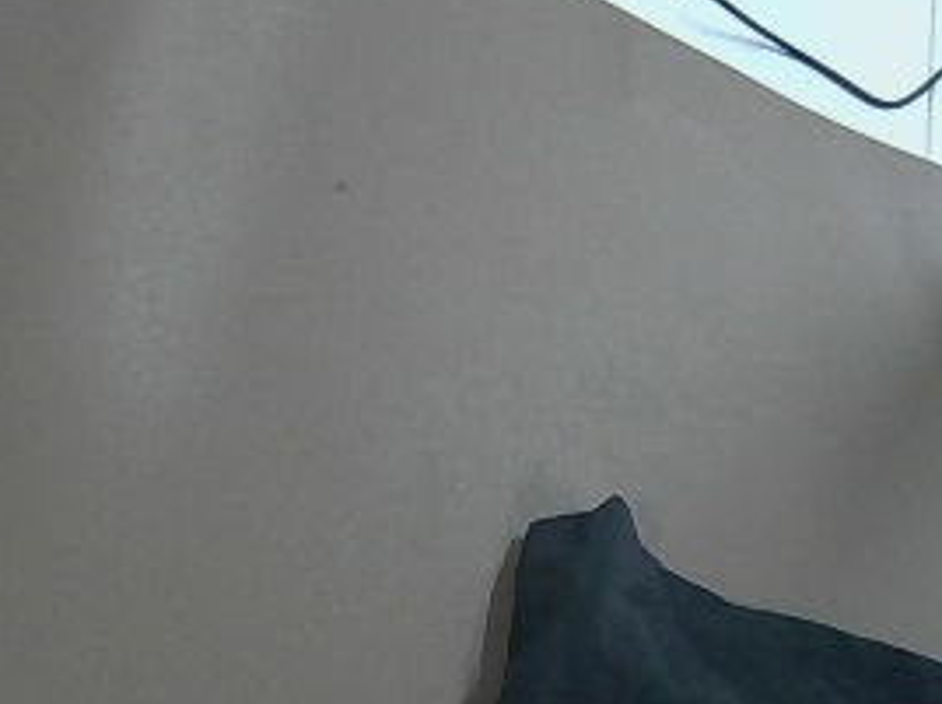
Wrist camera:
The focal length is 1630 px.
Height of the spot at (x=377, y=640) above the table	0.0cm
